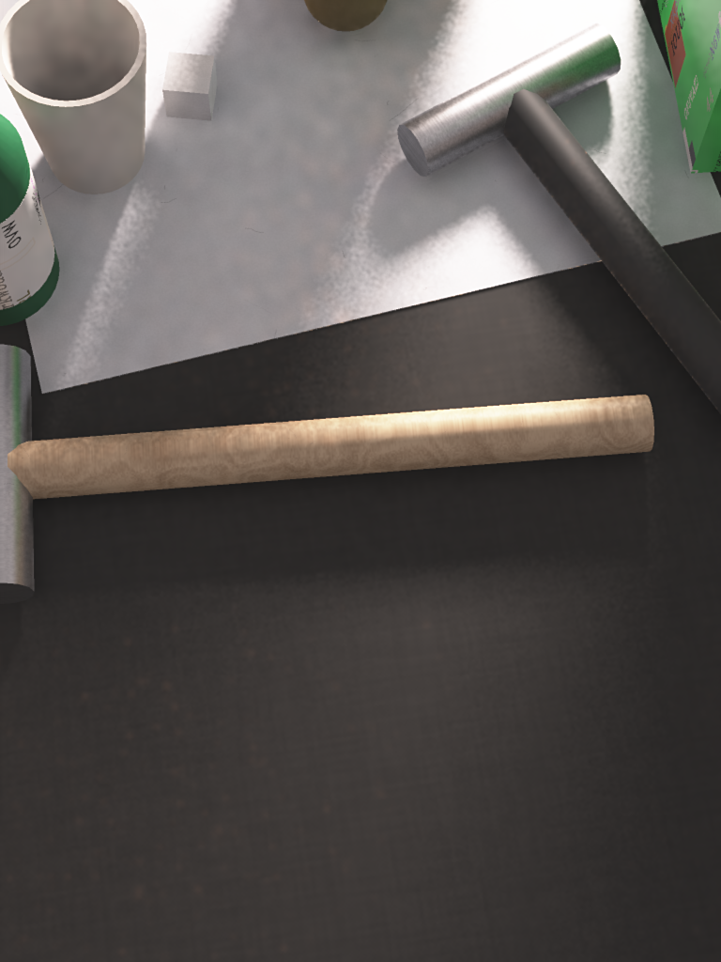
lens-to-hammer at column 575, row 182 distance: 76.6 centimetres
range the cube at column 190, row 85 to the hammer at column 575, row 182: 18.6 centimetres
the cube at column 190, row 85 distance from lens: 78.7 centimetres
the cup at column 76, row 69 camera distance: 77.4 centimetres
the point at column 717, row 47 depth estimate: 73.4 centimetres
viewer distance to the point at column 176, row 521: 72.7 centimetres
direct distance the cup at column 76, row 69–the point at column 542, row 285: 23.7 centimetres
